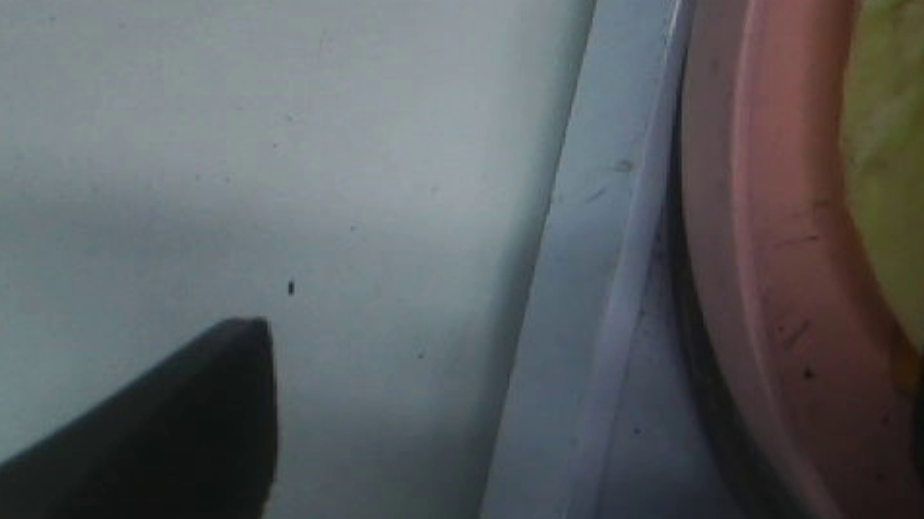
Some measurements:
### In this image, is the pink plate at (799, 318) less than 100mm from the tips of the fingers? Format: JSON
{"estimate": true}

